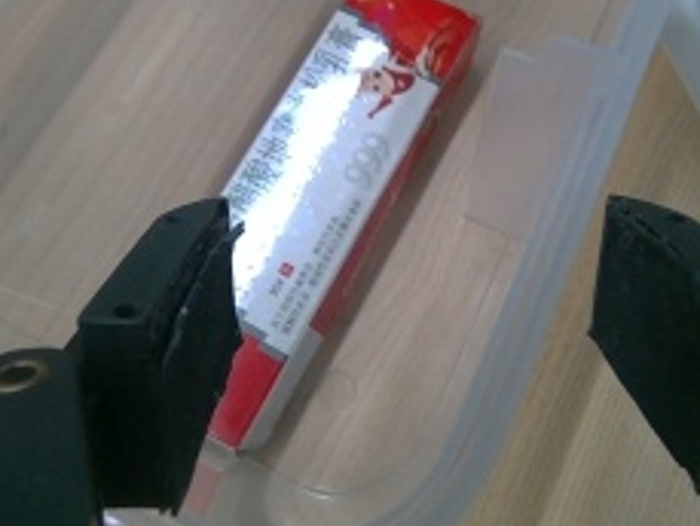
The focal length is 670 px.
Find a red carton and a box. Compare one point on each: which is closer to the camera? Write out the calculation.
Red carton: pixel (319, 175), depth ~ 18.6 cm
Box: pixel (4, 38), depth ~ 24.6 cm
Comparison: 18.6 < 24.6
Closer: red carton
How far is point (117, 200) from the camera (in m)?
0.220
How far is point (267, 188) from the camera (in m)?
0.186
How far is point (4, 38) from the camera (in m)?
0.246
